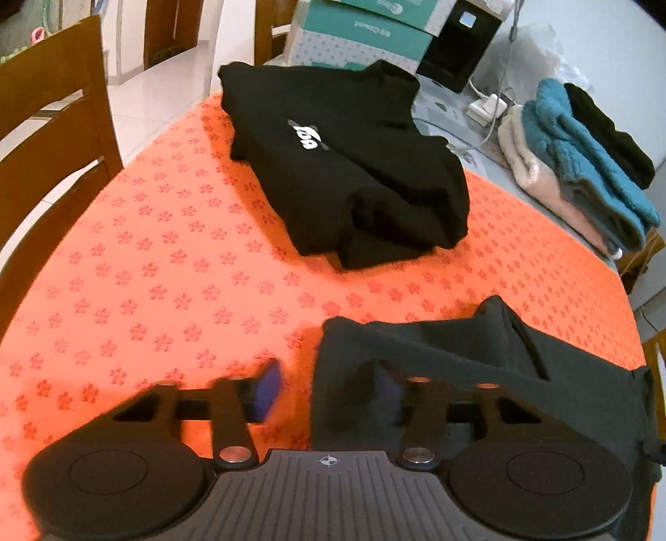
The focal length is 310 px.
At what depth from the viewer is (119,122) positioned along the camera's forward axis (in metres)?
1.41

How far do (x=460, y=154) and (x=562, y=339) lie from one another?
12.35 inches

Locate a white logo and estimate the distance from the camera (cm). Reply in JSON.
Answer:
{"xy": [306, 137], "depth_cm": 22.6}

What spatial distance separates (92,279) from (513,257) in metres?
0.40

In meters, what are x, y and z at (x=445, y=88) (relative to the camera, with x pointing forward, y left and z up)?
(0.672, -0.313, 0.540)

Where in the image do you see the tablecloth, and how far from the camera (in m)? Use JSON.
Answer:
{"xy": [166, 271], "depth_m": 0.185}

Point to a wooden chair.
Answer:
[50, 124]

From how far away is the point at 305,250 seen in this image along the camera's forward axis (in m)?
0.21

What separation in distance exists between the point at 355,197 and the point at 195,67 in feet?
9.46

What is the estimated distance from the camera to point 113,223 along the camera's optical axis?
188 millimetres

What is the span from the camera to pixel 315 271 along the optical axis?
0.721 ft

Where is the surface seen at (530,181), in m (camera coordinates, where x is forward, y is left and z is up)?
(0.413, -0.329, 0.176)

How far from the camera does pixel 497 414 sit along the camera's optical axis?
0.237ft

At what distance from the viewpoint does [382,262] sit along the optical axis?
23.7 centimetres

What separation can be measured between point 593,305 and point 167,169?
55.4 cm

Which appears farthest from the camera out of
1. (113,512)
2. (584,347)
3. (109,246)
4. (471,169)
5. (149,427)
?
(471,169)

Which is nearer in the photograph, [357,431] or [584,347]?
[357,431]

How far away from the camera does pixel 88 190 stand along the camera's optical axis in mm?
342

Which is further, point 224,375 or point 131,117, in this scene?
point 131,117

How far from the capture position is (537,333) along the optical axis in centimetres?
23.6
